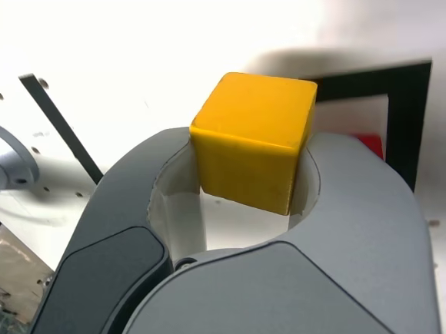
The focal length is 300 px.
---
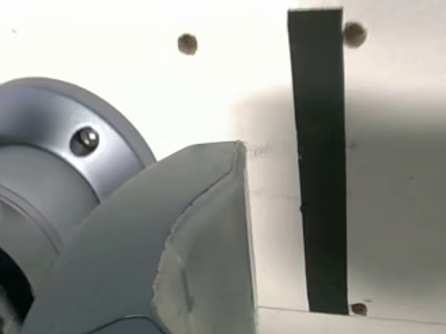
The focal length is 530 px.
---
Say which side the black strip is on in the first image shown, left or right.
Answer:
left
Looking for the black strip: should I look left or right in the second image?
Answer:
right
